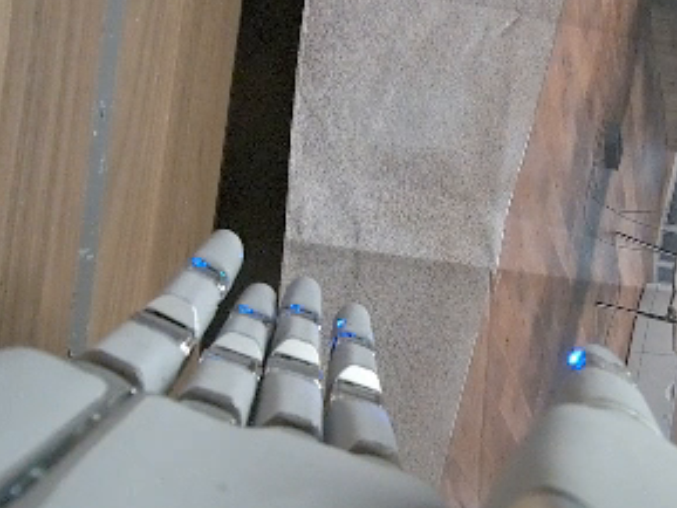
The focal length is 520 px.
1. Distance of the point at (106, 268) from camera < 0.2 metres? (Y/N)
N
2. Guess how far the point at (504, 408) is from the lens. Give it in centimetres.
Approximately 46 centimetres.
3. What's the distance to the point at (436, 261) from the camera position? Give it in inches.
Somewhere near 18 inches.
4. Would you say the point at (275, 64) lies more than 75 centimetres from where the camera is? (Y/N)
N
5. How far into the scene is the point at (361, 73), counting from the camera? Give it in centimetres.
Roughly 48 centimetres from the viewpoint.
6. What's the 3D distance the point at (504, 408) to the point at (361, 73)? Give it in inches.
They're about 12 inches apart.
